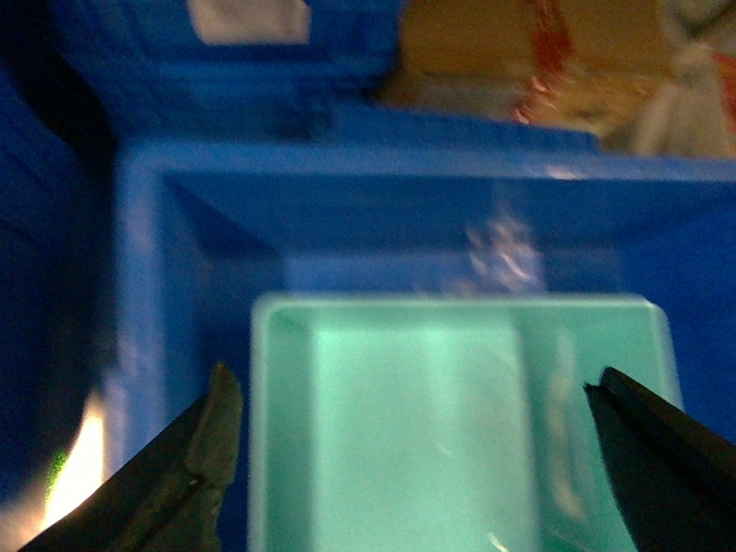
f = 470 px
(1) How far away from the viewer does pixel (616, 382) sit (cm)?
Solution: 9.3 centimetres
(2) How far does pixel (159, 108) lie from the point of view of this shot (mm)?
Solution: 455 millimetres
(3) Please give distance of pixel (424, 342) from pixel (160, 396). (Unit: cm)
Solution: 24.6 centimetres
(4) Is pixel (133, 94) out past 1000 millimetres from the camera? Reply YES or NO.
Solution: NO
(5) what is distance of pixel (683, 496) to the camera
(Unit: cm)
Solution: 7.4 centimetres
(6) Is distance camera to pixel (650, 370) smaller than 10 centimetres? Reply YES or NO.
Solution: NO
